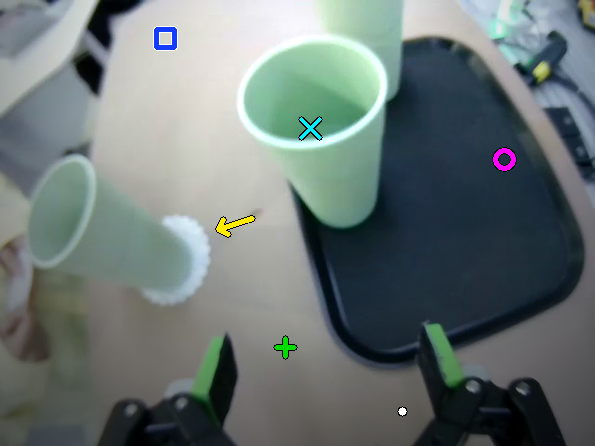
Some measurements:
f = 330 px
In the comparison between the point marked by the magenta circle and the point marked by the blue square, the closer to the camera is the point marked by the magenta circle.
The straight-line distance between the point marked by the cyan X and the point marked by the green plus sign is 19.7cm.
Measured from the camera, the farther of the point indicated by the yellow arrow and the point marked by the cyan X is the point indicated by the yellow arrow.
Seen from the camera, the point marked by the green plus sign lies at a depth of 30.3cm.
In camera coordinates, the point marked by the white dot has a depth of 26.4cm.
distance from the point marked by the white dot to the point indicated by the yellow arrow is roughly 25.7cm
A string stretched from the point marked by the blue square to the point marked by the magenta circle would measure 56.7cm.
